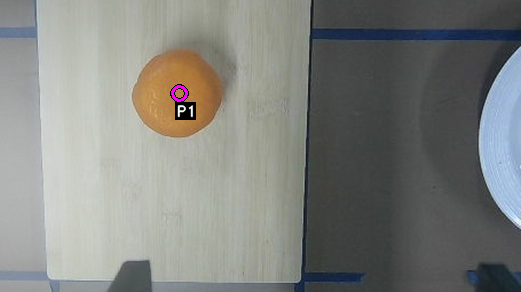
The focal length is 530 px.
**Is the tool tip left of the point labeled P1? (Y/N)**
N

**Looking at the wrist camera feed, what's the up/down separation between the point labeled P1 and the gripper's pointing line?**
2.6 cm up

